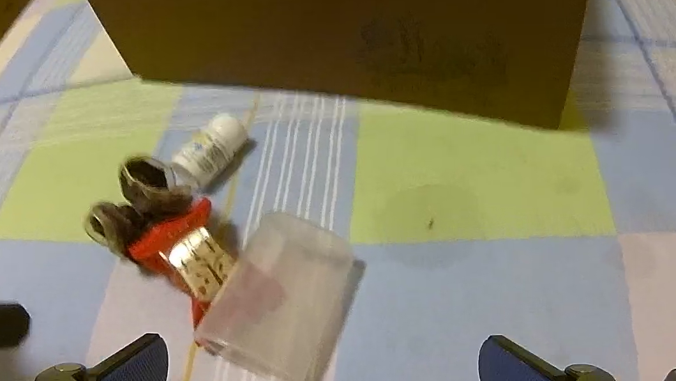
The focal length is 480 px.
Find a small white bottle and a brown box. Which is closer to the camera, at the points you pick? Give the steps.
Small white bottle: pixel (216, 144), depth ≈ 28.8 cm
Brown box: pixel (454, 2), depth ≈ 22.0 cm
Compare the depths: 22.0 < 28.8
Closer: brown box
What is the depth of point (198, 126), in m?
0.336
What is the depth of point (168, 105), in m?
0.358
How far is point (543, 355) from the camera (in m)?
0.203
